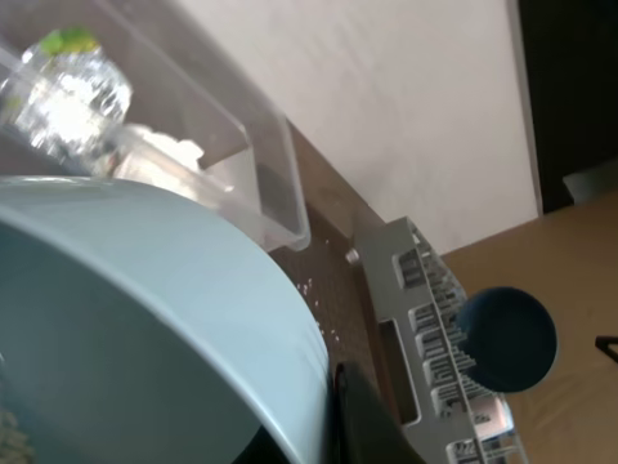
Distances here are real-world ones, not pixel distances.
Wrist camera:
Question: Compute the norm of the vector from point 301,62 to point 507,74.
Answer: 13.7 inches.

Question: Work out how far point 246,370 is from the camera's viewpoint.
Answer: 2.6 inches.

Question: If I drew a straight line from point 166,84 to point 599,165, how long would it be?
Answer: 41.3 inches.

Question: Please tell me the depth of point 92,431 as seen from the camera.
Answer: 5.1 inches.

